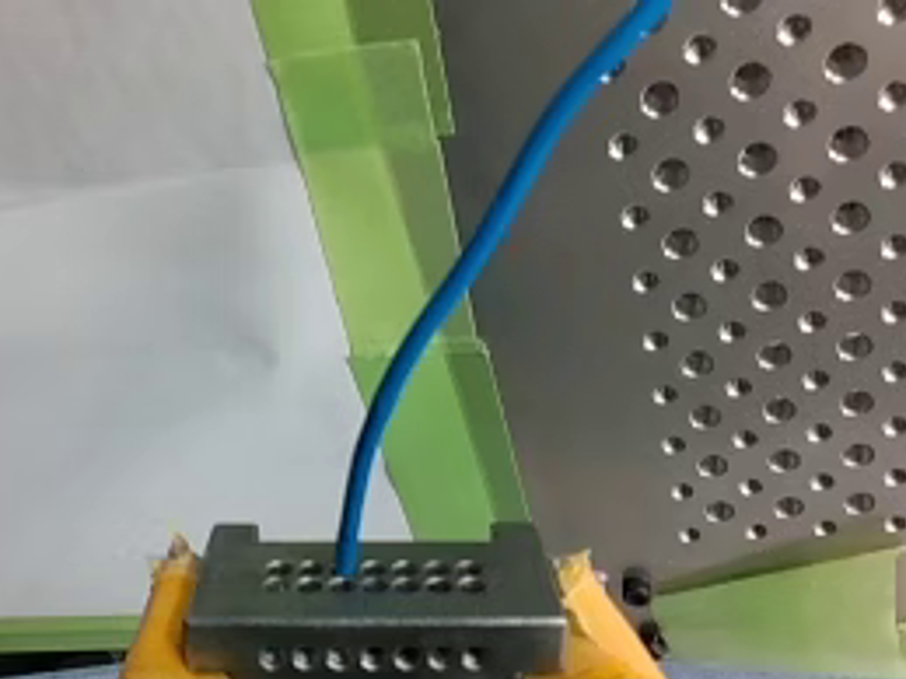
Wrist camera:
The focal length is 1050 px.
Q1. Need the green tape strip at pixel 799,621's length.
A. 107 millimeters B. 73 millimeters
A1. B

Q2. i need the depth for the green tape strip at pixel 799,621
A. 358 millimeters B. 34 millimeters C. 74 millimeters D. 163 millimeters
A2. A

